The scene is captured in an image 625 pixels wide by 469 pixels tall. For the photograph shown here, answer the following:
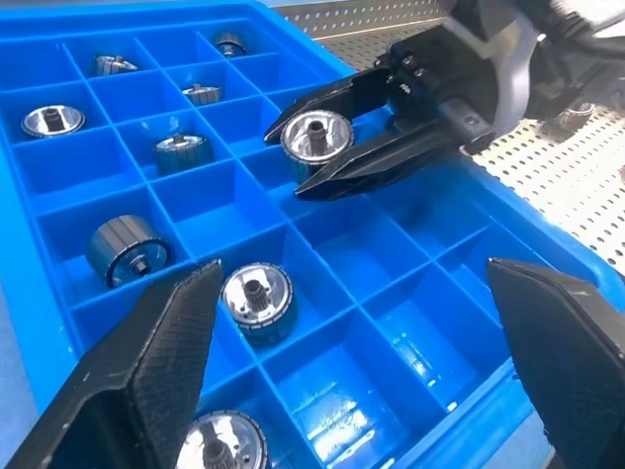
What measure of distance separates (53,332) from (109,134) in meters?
0.142

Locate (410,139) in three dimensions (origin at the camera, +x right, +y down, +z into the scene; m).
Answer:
(0.048, -0.046, 0.187)

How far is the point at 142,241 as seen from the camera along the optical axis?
183 mm

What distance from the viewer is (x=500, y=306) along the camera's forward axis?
0.321 ft

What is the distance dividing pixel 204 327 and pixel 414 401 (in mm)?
116

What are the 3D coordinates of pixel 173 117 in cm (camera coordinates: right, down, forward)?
(-9.0, -7.6, 25.0)

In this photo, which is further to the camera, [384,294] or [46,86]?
[46,86]

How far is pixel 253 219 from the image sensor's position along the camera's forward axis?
0.777ft

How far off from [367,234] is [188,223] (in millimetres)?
109

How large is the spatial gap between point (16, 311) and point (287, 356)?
0.103 m

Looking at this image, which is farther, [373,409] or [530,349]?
[373,409]

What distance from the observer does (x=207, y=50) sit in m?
0.320

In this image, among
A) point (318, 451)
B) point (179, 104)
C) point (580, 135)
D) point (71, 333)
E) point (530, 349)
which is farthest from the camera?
point (580, 135)

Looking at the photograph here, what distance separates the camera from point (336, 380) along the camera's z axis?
0.186m

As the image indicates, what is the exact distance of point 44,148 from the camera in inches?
8.34

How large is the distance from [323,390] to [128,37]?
0.295 metres

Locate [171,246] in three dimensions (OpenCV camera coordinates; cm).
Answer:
(-7.2, 0.7, 19.7)

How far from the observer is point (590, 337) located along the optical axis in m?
0.066

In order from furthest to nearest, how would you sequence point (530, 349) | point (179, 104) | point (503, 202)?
point (179, 104) → point (503, 202) → point (530, 349)

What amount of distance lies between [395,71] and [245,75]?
15.2cm

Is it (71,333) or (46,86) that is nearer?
(71,333)

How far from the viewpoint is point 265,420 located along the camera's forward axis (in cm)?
16.4

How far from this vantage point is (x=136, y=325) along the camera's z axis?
0.069 metres
